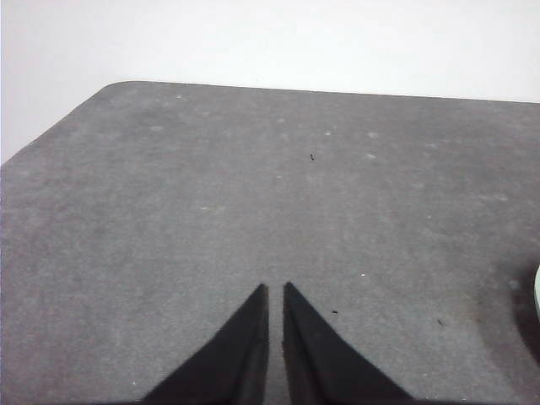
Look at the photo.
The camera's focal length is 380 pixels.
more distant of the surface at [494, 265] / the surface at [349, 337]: the surface at [494, 265]
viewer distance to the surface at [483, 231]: 36.4 cm
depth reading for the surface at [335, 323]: 26.2 cm
